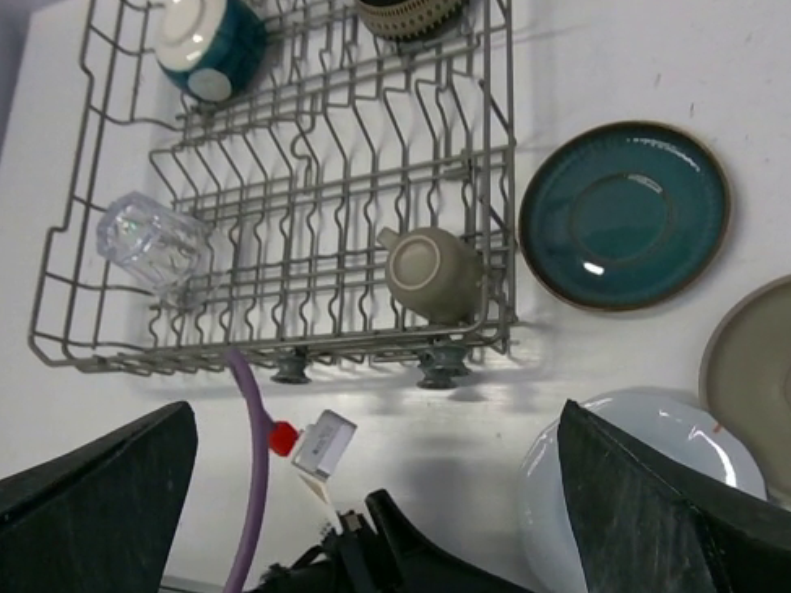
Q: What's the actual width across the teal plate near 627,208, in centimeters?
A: around 13.9 centimeters
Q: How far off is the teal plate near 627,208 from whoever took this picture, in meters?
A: around 0.449 meters
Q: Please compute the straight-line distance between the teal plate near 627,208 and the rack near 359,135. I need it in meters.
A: around 0.251 meters
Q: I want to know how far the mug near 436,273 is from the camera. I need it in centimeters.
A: around 44.0 centimeters
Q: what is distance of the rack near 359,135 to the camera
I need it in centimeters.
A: around 57.5 centimeters
